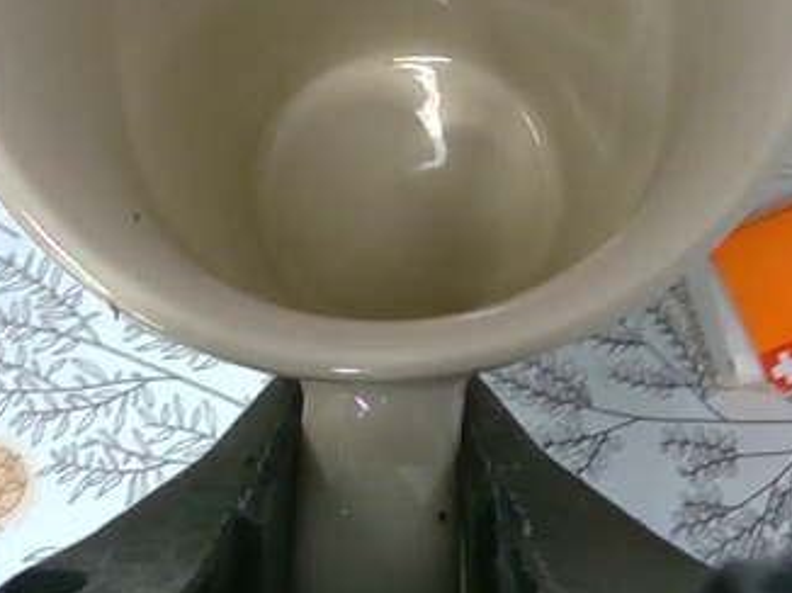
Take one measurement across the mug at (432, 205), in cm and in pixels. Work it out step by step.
Real size ≈ 7.0 cm
Edge pixels: (6, 205), (749, 205)
Apparent size = 749 - 6 = 743 px
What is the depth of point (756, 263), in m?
0.225
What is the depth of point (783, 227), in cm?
22.7
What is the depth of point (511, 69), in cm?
17.4
